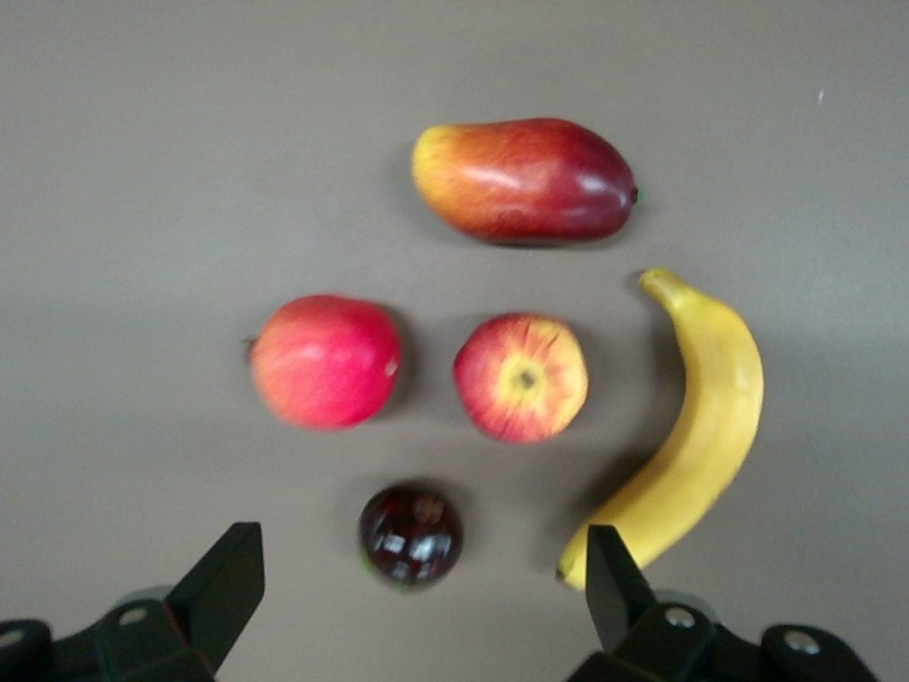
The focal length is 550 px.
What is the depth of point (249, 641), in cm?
36.8
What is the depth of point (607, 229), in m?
0.293
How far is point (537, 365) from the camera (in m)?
0.274
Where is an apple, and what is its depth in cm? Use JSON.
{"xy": [519, 365], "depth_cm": 27.4}
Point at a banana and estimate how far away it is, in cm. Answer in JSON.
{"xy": [661, 503], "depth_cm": 30.4}
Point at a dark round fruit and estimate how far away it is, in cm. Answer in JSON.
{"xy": [412, 532], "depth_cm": 30.0}
